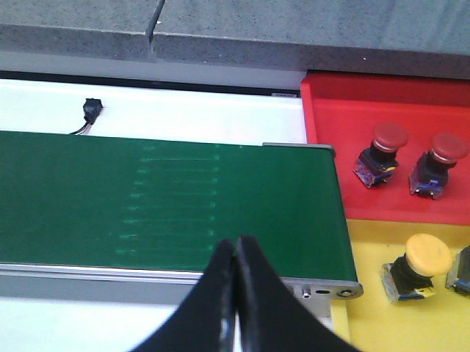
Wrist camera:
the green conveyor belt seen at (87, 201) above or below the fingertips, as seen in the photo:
above
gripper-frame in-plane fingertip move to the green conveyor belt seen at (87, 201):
13.9 centimetres left / 7.6 centimetres down
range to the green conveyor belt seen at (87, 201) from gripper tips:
25.9 centimetres
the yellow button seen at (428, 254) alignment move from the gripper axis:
15.9 centimetres right / 10.4 centimetres down
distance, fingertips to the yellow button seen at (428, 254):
24.9 centimetres
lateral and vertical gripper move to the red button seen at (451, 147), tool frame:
22.5 centimetres right / 4.4 centimetres down
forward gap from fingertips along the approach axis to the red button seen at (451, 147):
27.2 centimetres
